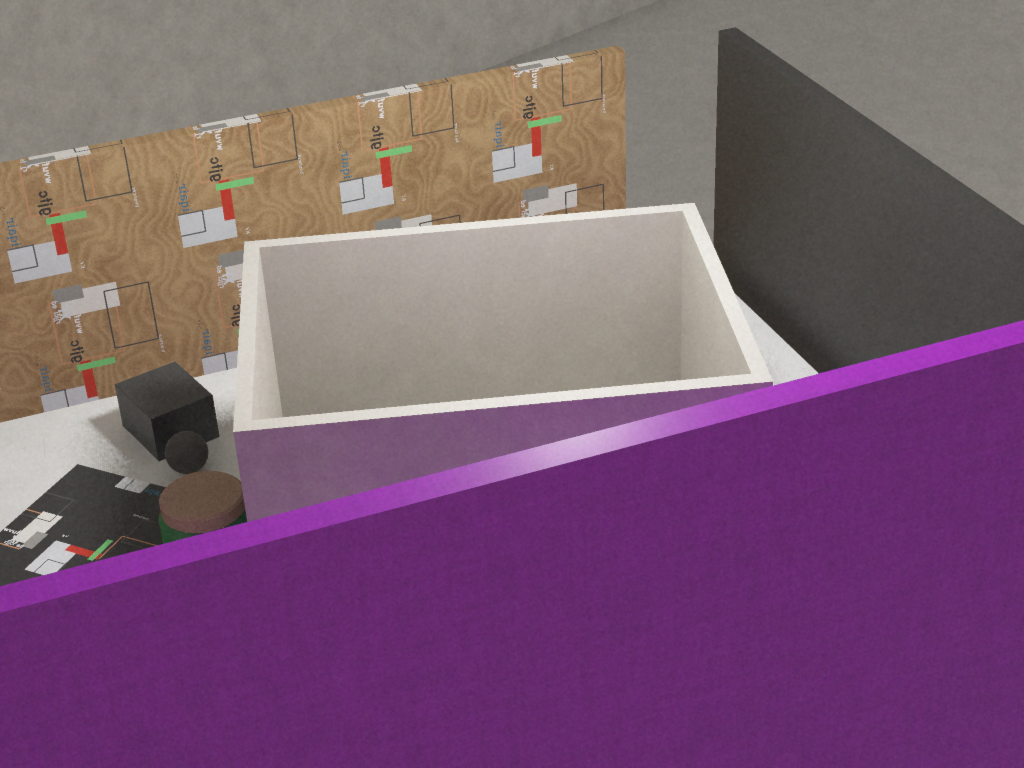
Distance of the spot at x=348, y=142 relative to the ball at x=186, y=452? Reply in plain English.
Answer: Best guess: 49 centimetres.
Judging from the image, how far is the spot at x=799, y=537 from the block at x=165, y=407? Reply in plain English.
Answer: 79 centimetres
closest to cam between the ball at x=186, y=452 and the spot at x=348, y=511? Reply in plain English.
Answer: That would be the spot at x=348, y=511.
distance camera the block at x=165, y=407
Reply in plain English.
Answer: Roughly 158 centimetres from the viewpoint.
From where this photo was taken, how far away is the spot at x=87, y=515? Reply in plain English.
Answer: It's about 148 centimetres away.
